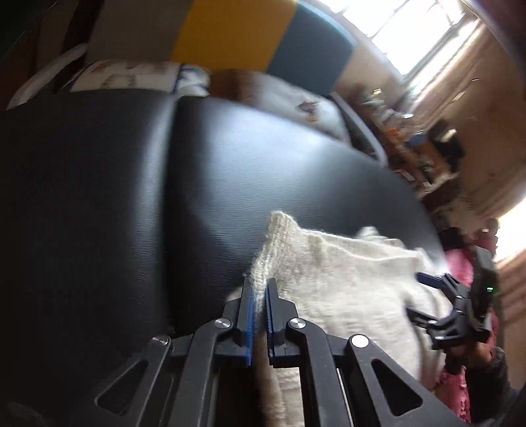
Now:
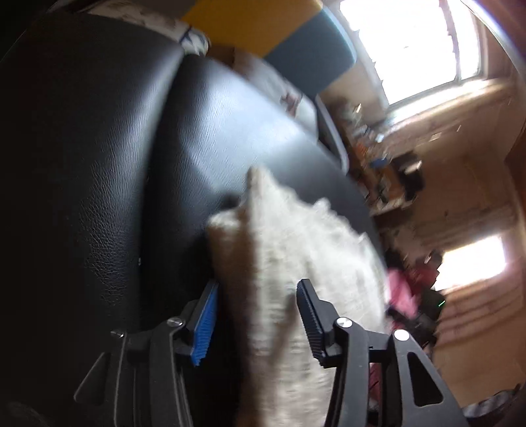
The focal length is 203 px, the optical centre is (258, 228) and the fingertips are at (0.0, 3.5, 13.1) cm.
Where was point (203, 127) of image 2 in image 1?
[208, 178]
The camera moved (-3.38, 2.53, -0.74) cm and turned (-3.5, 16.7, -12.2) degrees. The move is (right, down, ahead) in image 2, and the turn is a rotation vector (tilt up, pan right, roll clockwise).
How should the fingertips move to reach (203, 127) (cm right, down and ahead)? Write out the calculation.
Match in image 1: (208, 178)
Lens distortion: too large to triangulate
Depth by eye ≈ 17.7 cm
Right of the camera ≈ -5.5 cm
Down from the camera ≈ -10.0 cm
Offset = (right, down, depth) - fingertips = (-5.5, -10.0, 17.7) - (0.0, 3.5, 13.1) = (-5.5, -13.5, 4.6) cm
Would closing now pinch that exact spot? no
